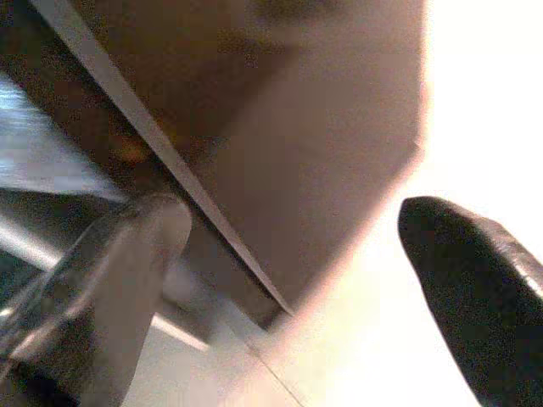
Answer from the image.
Question: What's the range from the camera to the surface at (522, 131) in cm?
Answer: 81.8 cm.

Question: Camera-to-surface at (450, 108) range in cm?
Answer: 82.5 cm.

Question: Need depth of the surface at (237, 364) from the camera. Give it in cm.
Answer: 79.5 cm.

